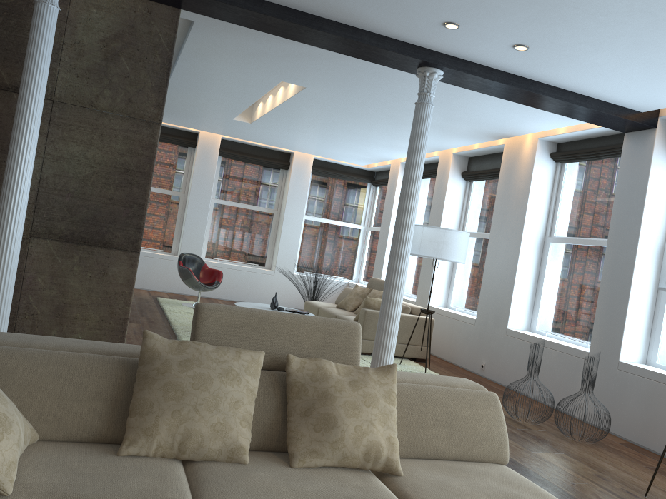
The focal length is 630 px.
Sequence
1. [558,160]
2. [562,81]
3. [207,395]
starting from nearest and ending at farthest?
[207,395] < [562,81] < [558,160]

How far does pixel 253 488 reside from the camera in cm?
224

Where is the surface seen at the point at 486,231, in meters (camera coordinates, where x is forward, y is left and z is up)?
(9.01, -2.19, 0.25)

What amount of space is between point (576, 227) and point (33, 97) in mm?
5741

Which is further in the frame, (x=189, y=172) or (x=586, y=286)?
(x=189, y=172)

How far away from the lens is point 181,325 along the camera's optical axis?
7986mm

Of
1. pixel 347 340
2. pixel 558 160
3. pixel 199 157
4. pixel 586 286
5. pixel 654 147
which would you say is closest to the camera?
pixel 347 340

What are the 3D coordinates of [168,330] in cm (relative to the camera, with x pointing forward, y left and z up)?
(757, 196, -96)

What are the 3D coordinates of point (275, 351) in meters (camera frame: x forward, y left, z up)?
(2.82, 0.26, -0.45)

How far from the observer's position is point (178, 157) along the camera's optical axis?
11.9 m

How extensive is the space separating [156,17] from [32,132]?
1296mm

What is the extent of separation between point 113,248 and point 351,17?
98.2 inches

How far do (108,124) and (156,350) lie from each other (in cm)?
277

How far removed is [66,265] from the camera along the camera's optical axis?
471 centimetres

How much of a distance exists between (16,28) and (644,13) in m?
4.21

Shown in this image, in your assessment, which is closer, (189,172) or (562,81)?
(562,81)

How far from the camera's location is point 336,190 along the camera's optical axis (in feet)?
42.4

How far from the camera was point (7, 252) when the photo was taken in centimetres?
430

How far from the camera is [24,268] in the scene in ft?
15.2

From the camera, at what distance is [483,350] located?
8.01 metres

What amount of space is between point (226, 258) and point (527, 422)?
7624 millimetres

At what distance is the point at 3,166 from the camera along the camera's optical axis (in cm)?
454

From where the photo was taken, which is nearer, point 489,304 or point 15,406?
point 15,406
